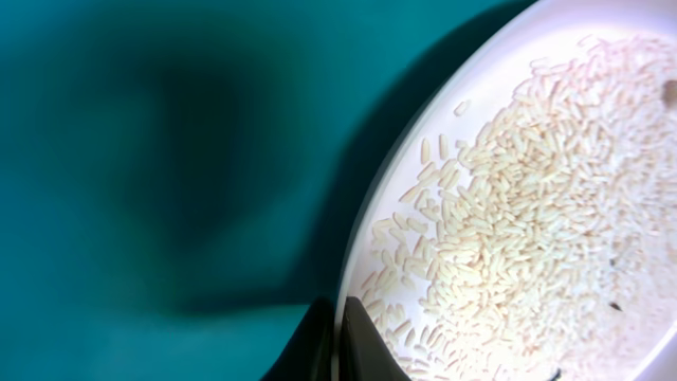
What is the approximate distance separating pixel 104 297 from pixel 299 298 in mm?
54

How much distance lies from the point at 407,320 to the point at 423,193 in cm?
4.4

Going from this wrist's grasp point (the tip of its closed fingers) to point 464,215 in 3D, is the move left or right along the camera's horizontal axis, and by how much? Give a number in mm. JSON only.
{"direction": "right", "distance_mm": 44}

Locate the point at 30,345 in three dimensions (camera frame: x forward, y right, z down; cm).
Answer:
(9.0, -8.1, 4.1)

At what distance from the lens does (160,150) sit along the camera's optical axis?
8.6 centimetres

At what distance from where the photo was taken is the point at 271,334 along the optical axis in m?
0.107

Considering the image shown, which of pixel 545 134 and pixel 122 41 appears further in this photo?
pixel 545 134

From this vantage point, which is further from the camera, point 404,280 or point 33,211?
point 404,280

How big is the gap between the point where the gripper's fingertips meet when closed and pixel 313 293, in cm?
1.4

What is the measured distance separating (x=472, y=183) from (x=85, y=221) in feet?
0.372

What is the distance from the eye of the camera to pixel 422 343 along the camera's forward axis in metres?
0.120

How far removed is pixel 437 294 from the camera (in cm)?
11.8

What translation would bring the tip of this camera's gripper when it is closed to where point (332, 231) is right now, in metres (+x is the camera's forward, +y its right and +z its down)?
(0.009, -0.001, -0.022)

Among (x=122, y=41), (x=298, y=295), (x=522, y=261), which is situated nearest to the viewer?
(x=122, y=41)

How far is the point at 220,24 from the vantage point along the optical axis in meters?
0.082

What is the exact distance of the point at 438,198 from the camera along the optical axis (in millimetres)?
112

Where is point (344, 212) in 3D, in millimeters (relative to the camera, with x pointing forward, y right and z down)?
(103, 3, 7)

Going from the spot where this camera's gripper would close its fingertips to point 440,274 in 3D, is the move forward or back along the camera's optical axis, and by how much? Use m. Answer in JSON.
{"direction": "forward", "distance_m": 0.022}

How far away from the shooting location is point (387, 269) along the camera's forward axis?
0.366 ft

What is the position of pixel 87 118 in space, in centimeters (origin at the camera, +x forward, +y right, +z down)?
(8.0, -5.8, -1.7)

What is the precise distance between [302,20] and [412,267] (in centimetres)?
8.1

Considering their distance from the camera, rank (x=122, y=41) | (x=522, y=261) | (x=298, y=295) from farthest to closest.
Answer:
(x=522, y=261)
(x=298, y=295)
(x=122, y=41)

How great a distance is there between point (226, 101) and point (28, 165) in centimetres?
4.8

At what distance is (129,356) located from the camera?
0.097 m

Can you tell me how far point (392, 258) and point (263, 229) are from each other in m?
0.043

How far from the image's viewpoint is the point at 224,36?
0.273 ft
